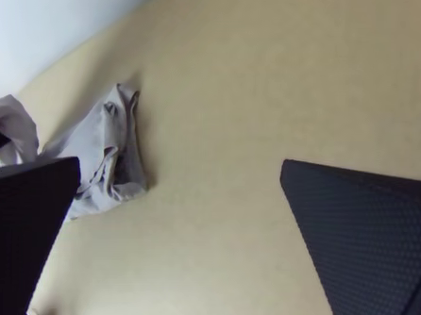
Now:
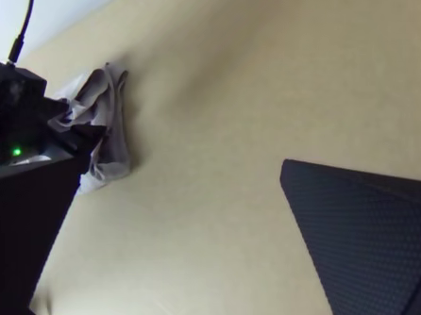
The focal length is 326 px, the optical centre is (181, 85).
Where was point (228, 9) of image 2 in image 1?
[236, 27]
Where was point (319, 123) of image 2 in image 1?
[328, 138]
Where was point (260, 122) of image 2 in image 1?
[270, 138]
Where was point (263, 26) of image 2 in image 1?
[271, 44]
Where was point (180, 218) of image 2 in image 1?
[196, 233]
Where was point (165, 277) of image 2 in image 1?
[183, 291]
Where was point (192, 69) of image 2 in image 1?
[202, 87]
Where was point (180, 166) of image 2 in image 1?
[194, 183]
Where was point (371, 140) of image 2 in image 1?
[379, 153]
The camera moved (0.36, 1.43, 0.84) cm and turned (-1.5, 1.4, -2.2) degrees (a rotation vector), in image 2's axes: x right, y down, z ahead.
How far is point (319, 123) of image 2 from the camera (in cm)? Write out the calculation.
Same point in image 1: (328, 138)
Lens distortion: too large to triangulate
Depth ≈ 30.1 cm
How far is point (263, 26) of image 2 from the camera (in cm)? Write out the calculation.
Same point in image 1: (271, 44)
Lens distortion: small
Corrected for the turn = (271, 44) rotated by (1.5, -1.4, 2.2) degrees = (264, 39)
Parallax in y = 39 − 26 = 13 px
Pixels from centre = 39 − 85 = -46 px
Depth = (focal length × move down − pixels from centre × move ahead) ÷ parallax = (326 × 1.43 − (-46) × 0.84) ÷ 13 = (466.18 − (-38.64)) ÷ 13 = 504.82 ÷ 13 = 38.8 cm
